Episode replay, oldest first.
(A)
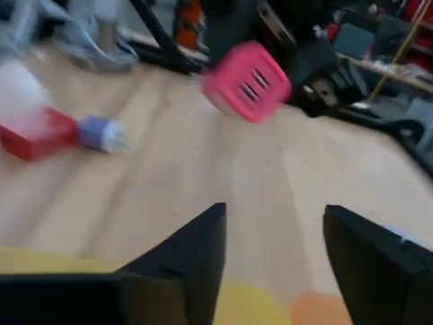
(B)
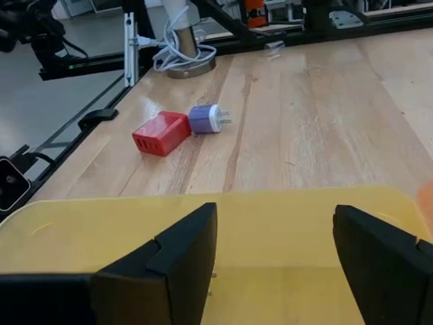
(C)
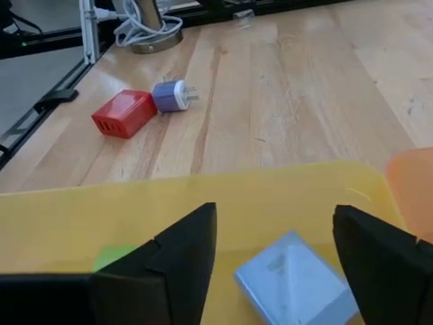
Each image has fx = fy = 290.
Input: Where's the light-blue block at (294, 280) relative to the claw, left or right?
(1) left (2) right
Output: (2)
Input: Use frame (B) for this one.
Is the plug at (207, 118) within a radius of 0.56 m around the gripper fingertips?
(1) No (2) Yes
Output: (2)
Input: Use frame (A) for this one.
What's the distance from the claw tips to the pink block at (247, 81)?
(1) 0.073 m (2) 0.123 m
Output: (1)
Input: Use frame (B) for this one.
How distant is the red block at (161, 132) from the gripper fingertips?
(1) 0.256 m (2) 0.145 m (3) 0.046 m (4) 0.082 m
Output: (1)
